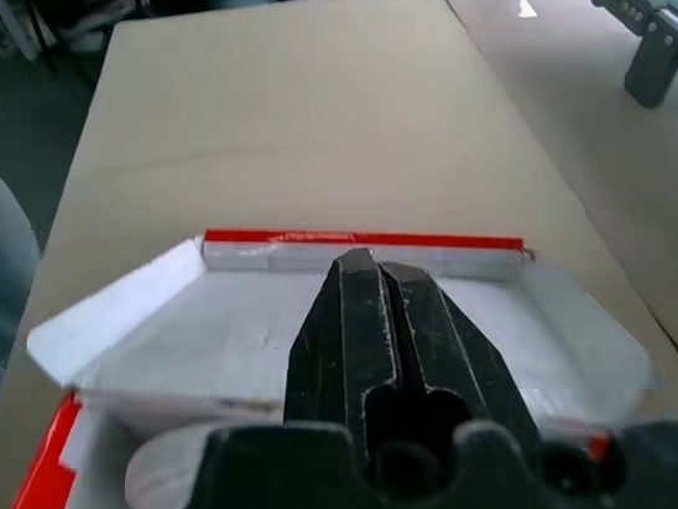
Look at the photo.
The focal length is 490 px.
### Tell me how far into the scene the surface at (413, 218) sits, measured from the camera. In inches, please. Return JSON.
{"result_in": 13.0}

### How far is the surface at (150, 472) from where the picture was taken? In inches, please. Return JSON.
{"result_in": 6.9}

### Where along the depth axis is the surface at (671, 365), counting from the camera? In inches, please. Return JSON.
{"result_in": 9.9}

